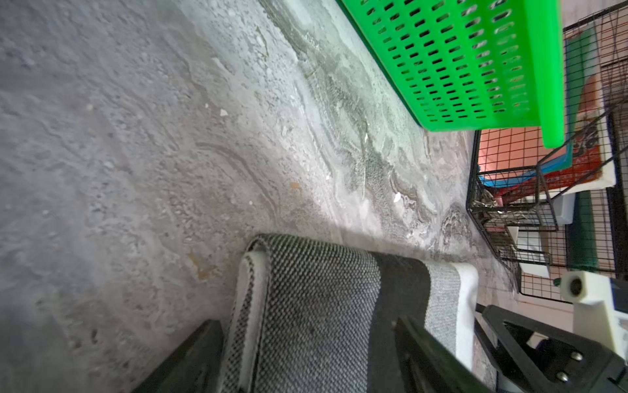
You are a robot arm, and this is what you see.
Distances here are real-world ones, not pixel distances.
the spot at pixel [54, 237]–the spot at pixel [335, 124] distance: 0.139 m
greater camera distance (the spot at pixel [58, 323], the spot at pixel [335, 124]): the spot at pixel [335, 124]
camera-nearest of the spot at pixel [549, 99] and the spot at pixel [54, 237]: the spot at pixel [54, 237]
